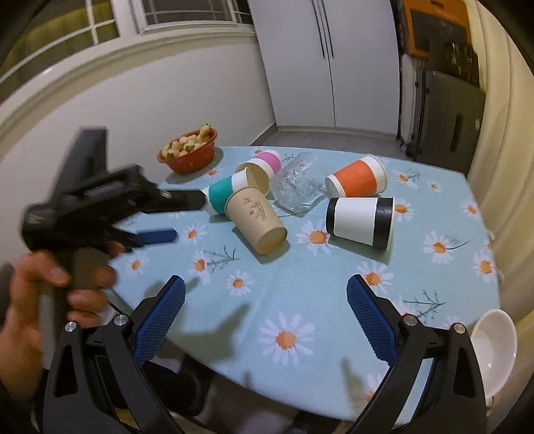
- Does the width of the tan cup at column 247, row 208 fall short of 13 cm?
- Yes.
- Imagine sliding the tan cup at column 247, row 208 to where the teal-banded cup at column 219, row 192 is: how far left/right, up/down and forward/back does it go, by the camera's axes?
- Left by 5.2 cm, up by 3.2 cm, forward by 5.3 cm.
